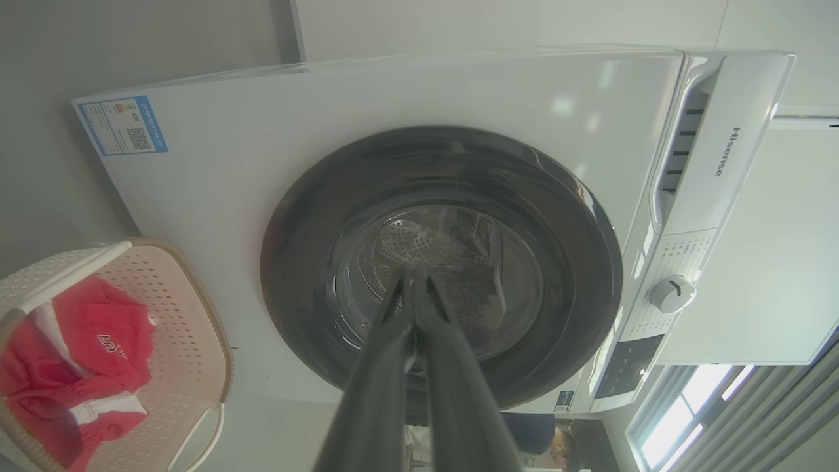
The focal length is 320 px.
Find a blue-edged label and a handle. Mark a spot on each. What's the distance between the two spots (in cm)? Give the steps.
Blue-edged label: pixel (120, 120), depth ≈ 39.0 cm
Handle: pixel (217, 405), depth ≈ 48.5 cm
Difference across the image ≈ 41.2 cm
Depth difference = 48.5 - 39.0 = 9.5 cm
Total distance = √(difference across the image² + depth difference²) = √(41.2² + 9.5²) = 42.3 cm
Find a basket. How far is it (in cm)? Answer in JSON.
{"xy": [138, 264], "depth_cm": 41.1}
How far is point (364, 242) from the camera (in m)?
0.457
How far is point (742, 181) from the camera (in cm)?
37.1
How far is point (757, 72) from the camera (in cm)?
30.8
